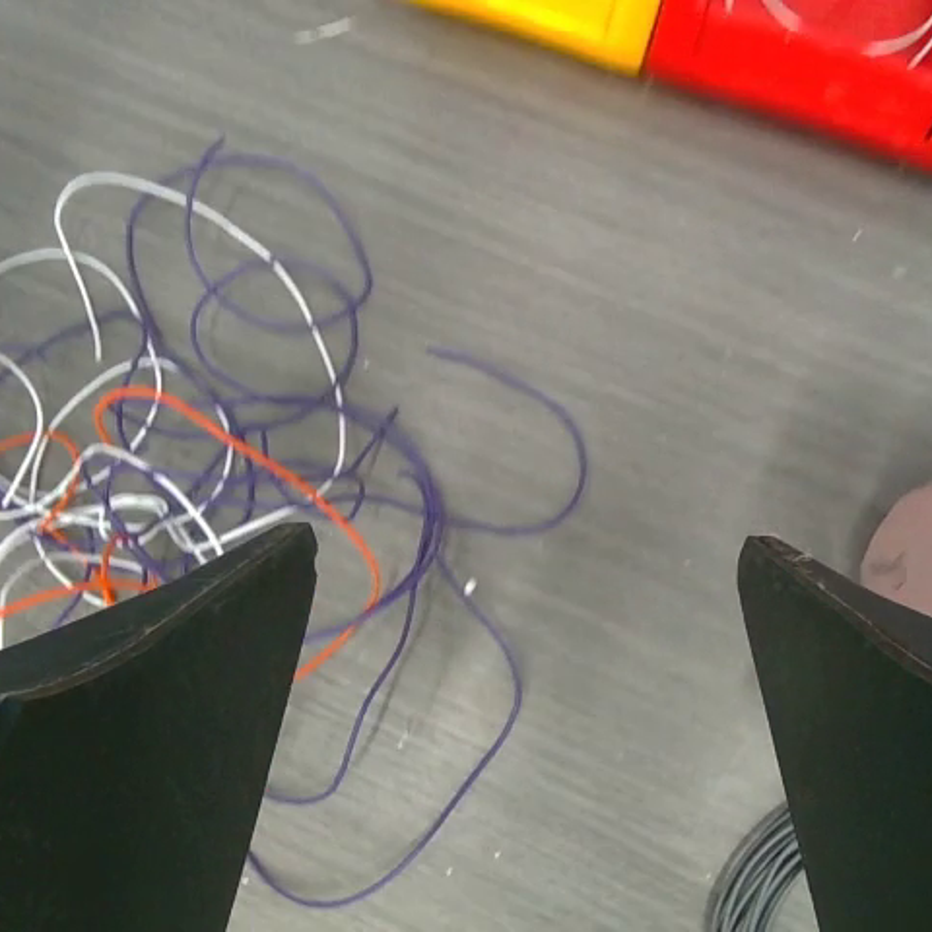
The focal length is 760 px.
How far ahead of the fingertips, along the approach axis, is the yellow bin at (600, 30) in inches? A rough figure will do. Digits only.
=> 9
lateral delta fingertips to the yellow bin at (600, 30)
I need it in inches. A rough figure will do.
=> right: 1
